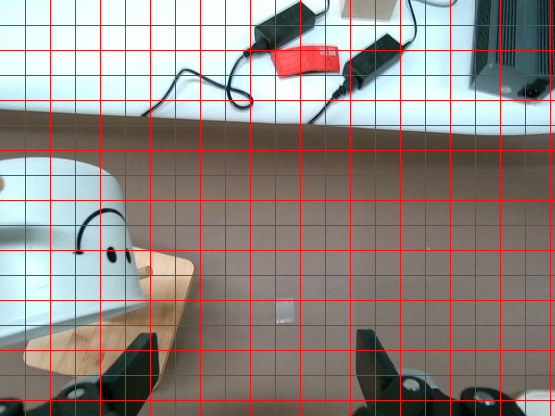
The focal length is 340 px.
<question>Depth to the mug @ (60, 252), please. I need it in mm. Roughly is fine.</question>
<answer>163 millimeters</answer>
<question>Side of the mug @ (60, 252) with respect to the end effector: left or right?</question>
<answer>left</answer>
